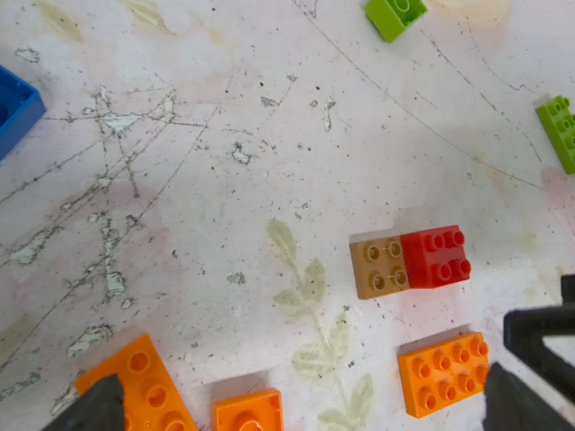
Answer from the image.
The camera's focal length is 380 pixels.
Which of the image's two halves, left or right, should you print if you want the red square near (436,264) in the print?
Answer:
Right
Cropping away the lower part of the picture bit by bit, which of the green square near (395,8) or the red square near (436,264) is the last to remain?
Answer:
The green square
